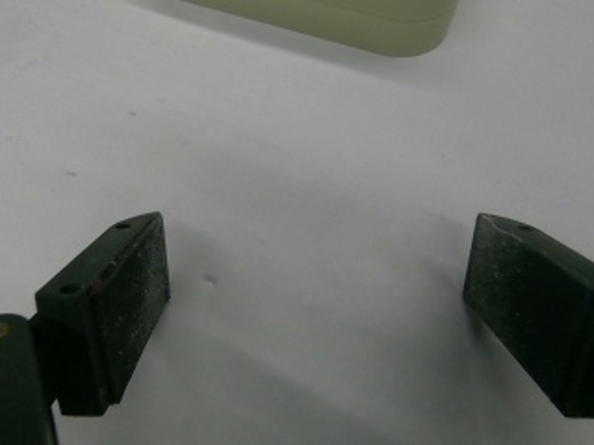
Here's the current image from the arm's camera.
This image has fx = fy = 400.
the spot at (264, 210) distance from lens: 11.5 centimeters.
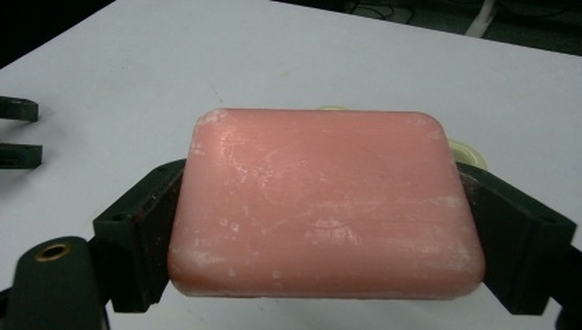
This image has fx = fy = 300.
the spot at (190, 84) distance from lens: 31.9 centimeters.
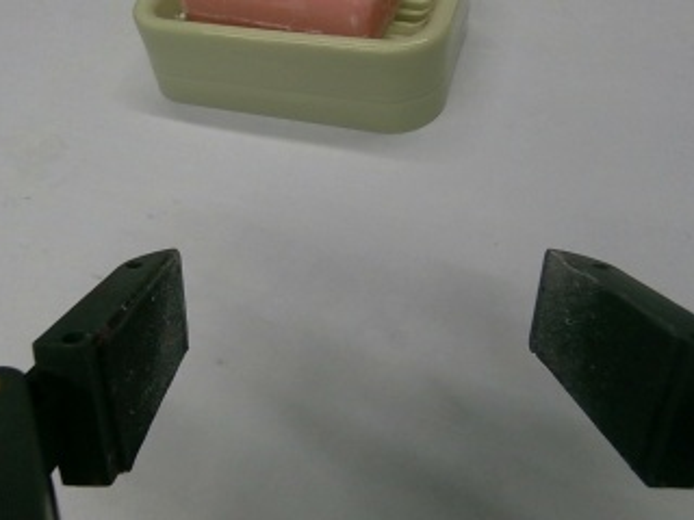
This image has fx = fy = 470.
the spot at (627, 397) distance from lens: 7.7 centimeters.
